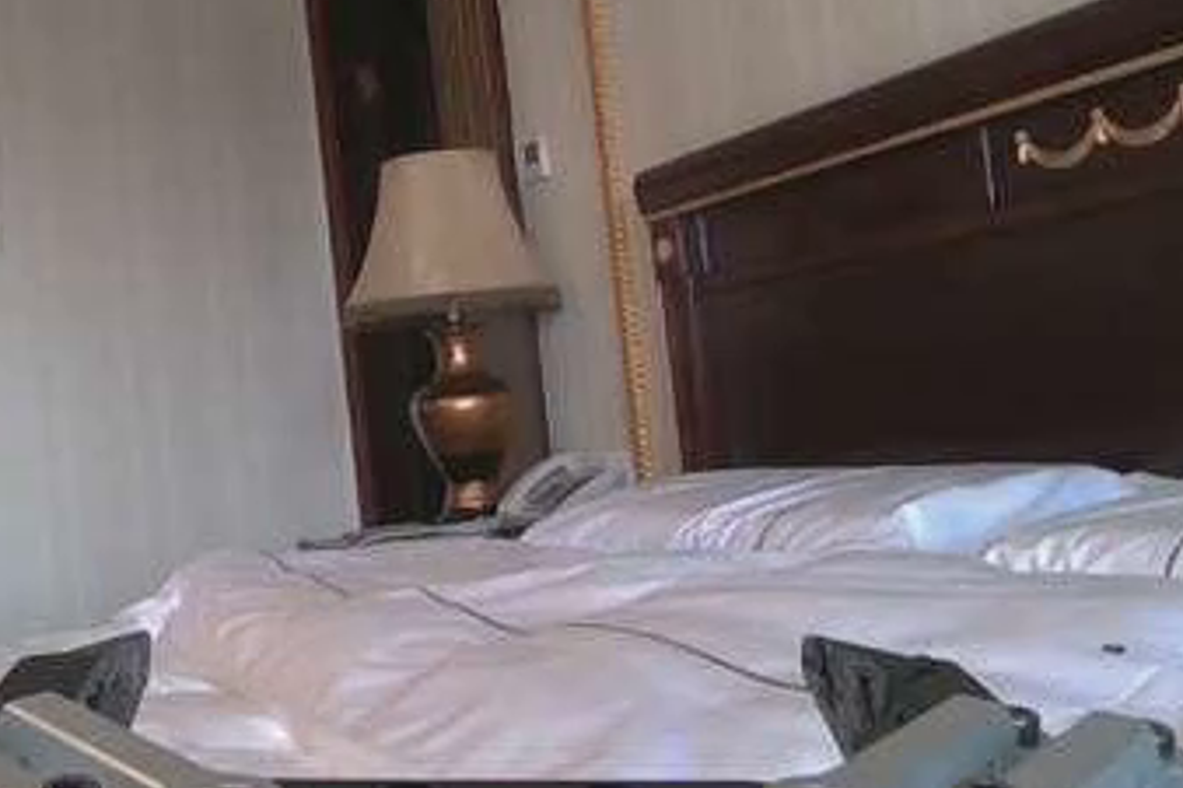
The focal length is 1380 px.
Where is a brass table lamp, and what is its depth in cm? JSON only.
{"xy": [446, 257], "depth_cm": 263.9}
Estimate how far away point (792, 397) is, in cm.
208.2
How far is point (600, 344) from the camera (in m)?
2.682
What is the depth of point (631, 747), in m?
0.640
